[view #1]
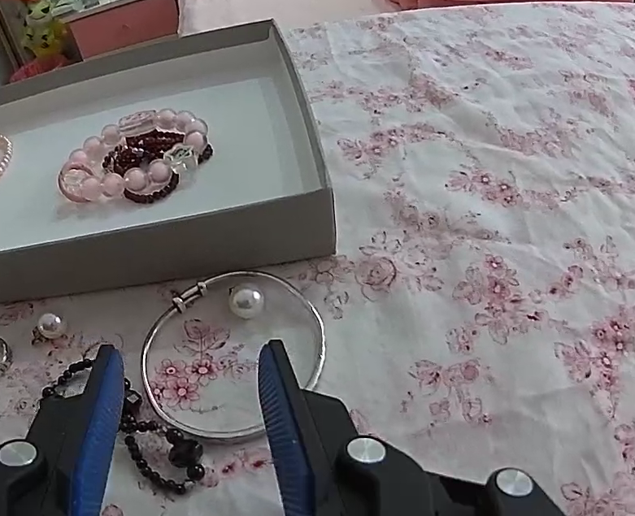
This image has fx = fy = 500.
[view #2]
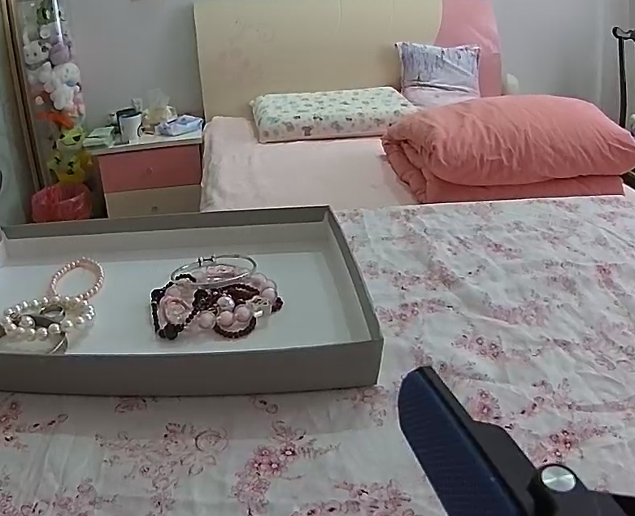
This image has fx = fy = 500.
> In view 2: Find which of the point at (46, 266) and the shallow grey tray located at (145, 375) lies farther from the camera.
The point at (46, 266) sits farther back.
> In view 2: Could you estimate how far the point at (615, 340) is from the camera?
Somewhere near 32.5 cm.
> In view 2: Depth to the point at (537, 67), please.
It's 246.0 cm away.
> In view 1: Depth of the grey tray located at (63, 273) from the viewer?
19.1 cm or so.
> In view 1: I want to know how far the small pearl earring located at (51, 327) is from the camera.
18.6 cm.
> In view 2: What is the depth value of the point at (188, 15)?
It's roughly 204.1 cm from the lens.
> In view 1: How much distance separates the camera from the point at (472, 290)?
19.1 cm.
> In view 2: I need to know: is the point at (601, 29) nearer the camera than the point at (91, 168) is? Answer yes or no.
No
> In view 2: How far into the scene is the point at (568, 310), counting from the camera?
Approximately 36.3 cm.
